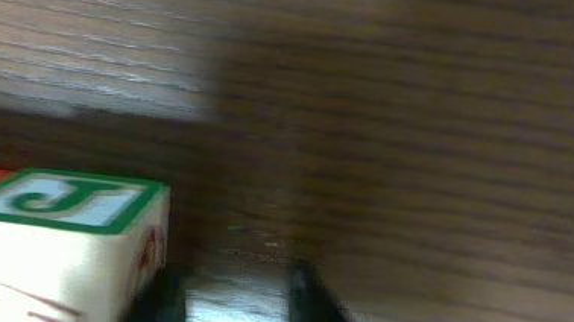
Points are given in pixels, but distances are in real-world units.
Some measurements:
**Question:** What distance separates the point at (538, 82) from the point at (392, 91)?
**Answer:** I'd say 1.0 in.

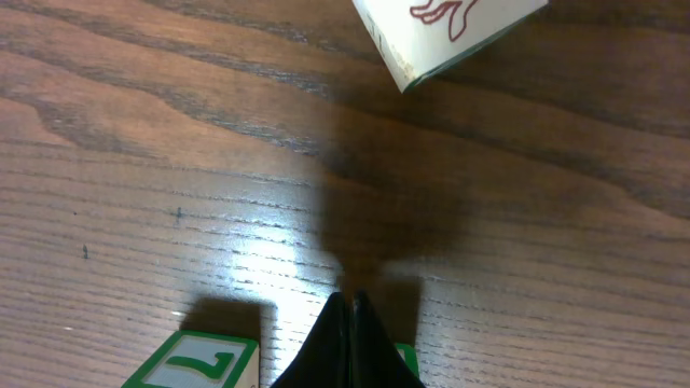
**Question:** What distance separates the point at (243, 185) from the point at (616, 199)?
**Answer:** I'd say 4.3 in.

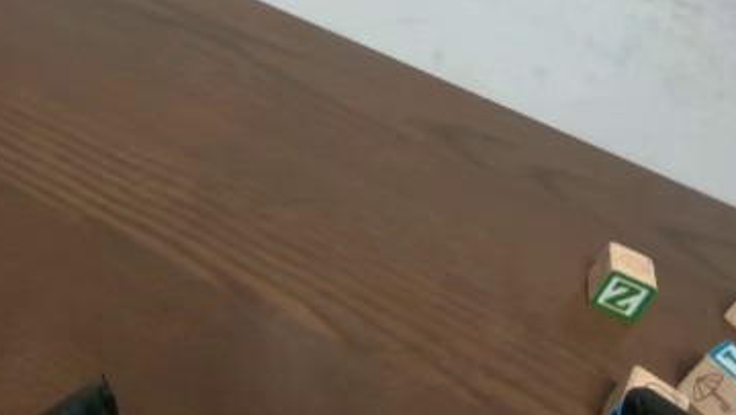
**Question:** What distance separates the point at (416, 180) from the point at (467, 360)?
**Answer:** I'd say 6.0 in.

